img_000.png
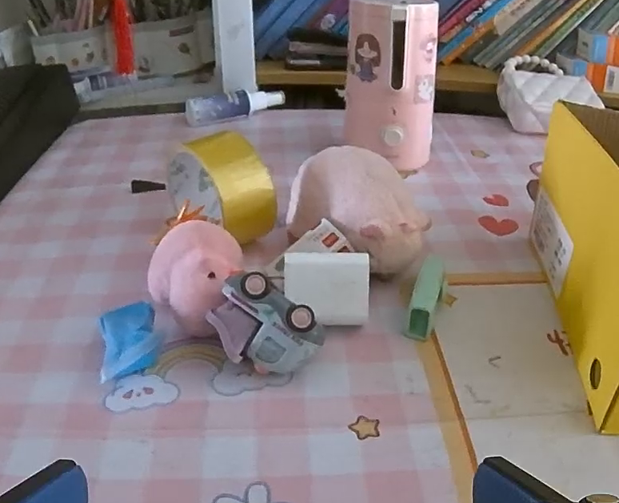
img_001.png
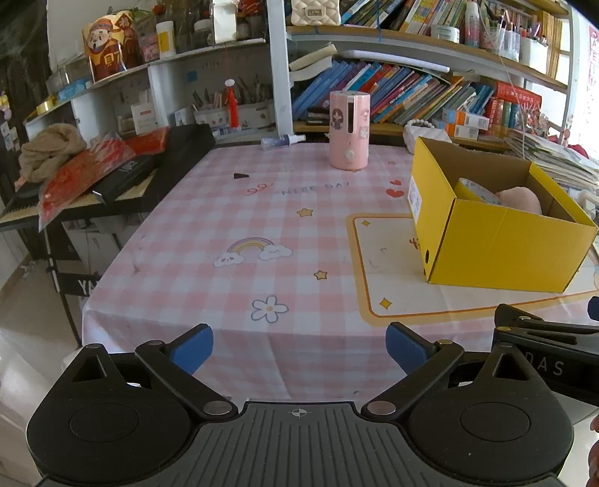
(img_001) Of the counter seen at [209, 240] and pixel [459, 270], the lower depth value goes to pixel [459, 270].
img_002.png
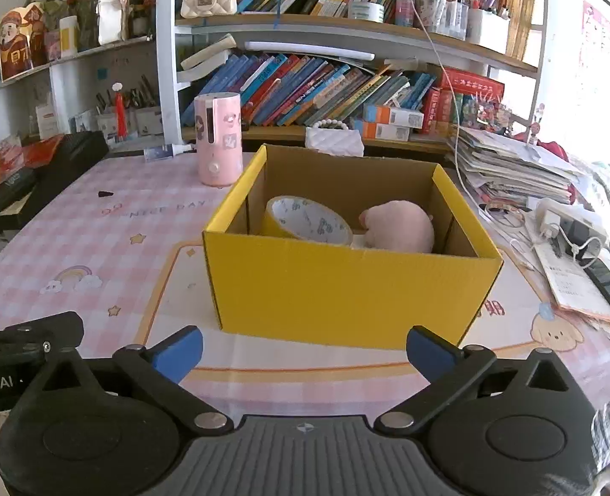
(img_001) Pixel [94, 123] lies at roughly 80.1 cm from the camera.
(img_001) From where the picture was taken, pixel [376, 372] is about 30.4 cm away.
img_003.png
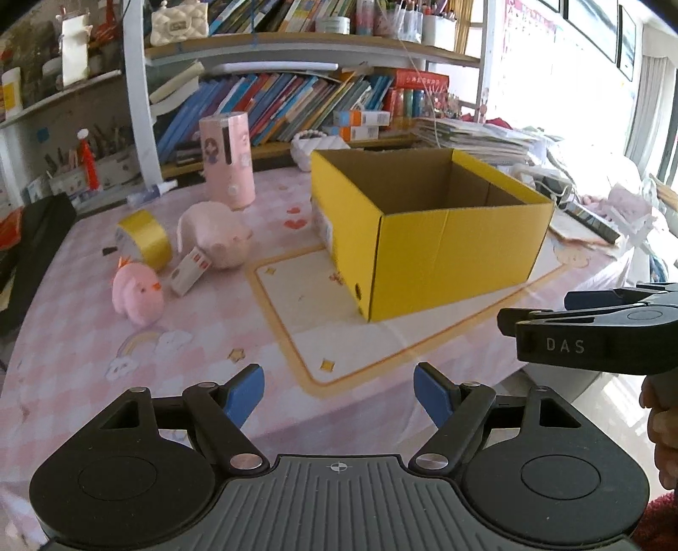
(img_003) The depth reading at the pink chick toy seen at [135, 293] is 27.6 cm.
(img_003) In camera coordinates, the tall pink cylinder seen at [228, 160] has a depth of 44.7 cm.
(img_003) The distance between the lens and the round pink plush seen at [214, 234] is 33.8 cm.
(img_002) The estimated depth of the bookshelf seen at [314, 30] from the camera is 64.8 cm.
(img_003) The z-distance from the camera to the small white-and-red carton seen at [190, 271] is 33.1 cm.
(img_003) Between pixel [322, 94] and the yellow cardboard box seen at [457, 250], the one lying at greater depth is pixel [322, 94].
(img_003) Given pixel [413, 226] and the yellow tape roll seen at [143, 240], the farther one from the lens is the yellow tape roll seen at [143, 240].
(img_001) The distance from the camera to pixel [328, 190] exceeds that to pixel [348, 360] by 20.4 cm.
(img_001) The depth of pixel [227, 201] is 48.1 cm.
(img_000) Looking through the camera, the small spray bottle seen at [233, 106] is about 67.6 cm away.
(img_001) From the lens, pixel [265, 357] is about 29.8 cm away.
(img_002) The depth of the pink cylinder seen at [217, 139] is 50.3 cm.
